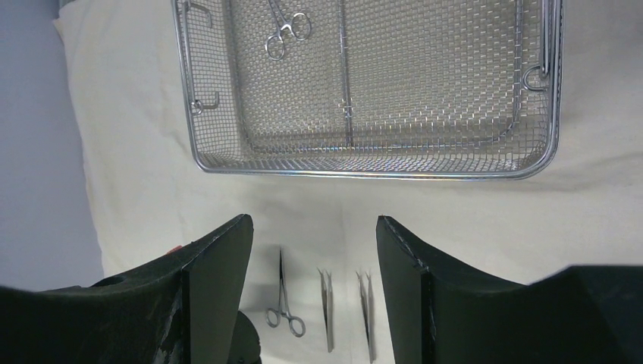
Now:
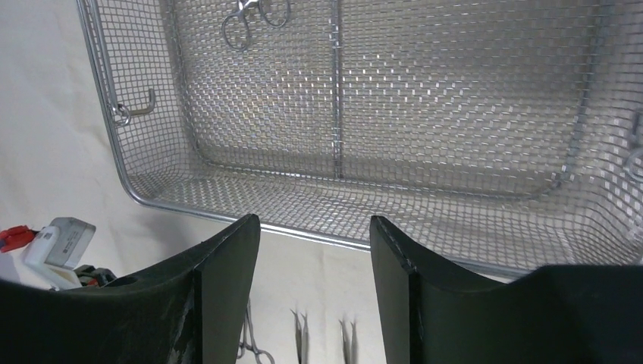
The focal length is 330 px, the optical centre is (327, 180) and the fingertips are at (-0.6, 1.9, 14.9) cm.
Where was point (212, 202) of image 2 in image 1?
[262, 165]
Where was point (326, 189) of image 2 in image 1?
[341, 156]
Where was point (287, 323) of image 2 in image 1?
[315, 285]
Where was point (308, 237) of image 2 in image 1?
[334, 174]
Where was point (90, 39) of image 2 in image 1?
[181, 59]
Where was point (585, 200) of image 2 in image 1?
[532, 134]
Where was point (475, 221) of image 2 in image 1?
[453, 163]
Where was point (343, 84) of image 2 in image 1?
[350, 74]
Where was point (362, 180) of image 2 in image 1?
[367, 144]
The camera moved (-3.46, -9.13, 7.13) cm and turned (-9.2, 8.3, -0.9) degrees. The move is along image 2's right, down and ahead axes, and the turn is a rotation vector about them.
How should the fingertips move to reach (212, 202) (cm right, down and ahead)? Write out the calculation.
Same point in image 1: (262, 165)
Lens distortion: small
Without the rotation = (262, 165) rotated by (9.2, -8.3, 0.9) degrees = (209, 108)
Disparity in y = 108 − 202 = -94 px
Pixels from centre = 108 − 180 = -72 px
Depth = (focal length × move down − pixels from centre × move ahead) / disparity = (330 × (-9.13) − (-72) × 7.13) / (-94) = (-3012.9 − (-513.36)) / (-94) = -2499.54 / (-94) = 26.6 cm
Right of the camera = (x − centre x) × depth / focal length = (212 − 327) × 26.6 / 330 = -9.3 cm
Down from the camera = (y − centre y) × depth / focal length = (202 − 180) × 26.6 / 330 = 1.8 cm
From the fingertips = (right, down, depth) − fingertips = (-9.3, 1.8, 26.6) − (-0.6, 1.9, 14.9) = (-8.7, -0.1, 11.7) cm
If I closed now, would that point be between the fingertips? no
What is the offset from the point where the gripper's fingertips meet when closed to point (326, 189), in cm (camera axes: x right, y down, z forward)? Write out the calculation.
Same point in image 1: (341, 156)
Lens distortion: small
Without the rotation = (341, 156) rotated by (9.2, -8.3, 0.9) degrees = (294, 101)
Disparity in y = 101 − 189 = -88 px
Pixels from centre = 101 − 180 = -79 px
Depth = (focal length × move down − pixels from centre × move ahead) / disparity = (330 × (-9.13) − (-79) × 7.13) / (-88) = (-3012.9 − (-563.27)) / (-88) = -2449.63 / (-88) = 27.8 cm
Right of the camera = (x − centre x) × depth / focal length = (326 − 327) × 27.8 / 330 = -0.1 cm
Down from the camera = (y − centre y) × depth / focal length = (189 − 180) × 27.8 / 330 = 0.8 cm
From the fingertips = (right, down, depth) − fingertips = (-0.1, 0.8, 27.8) − (-0.6, 1.9, 14.9) = (0.5, -1.1, 12.9) cm
If I closed now, would that point be between the fingertips? no
